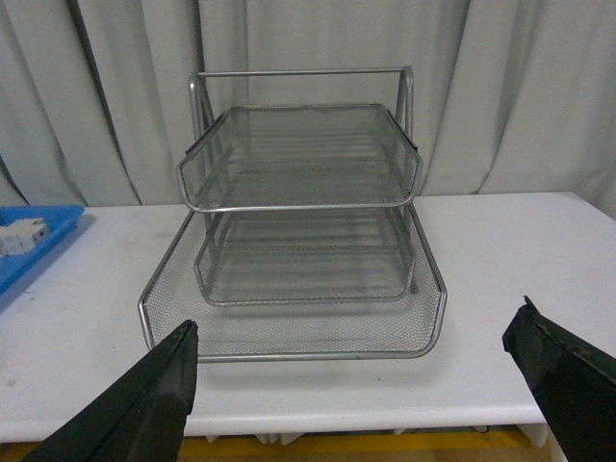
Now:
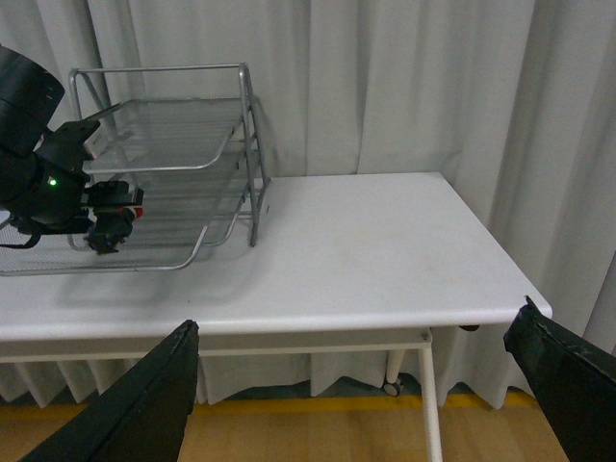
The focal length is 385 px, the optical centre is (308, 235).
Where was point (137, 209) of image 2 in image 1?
moved
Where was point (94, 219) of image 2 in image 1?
moved
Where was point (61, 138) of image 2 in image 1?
moved
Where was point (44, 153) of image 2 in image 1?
moved
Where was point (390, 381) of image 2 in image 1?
hidden
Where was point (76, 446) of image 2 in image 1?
on the gripper
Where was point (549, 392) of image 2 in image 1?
on the gripper
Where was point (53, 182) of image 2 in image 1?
moved
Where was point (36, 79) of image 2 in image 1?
moved
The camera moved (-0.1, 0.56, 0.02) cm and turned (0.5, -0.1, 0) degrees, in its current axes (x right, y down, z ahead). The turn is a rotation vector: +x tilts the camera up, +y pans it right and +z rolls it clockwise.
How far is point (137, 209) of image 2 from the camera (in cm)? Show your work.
Match in image 1: it moved, so can't triangulate
Depth ~ 44.0 cm
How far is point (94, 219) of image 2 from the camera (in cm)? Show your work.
Match in image 1: it moved, so can't triangulate
Depth ~ 41.3 cm
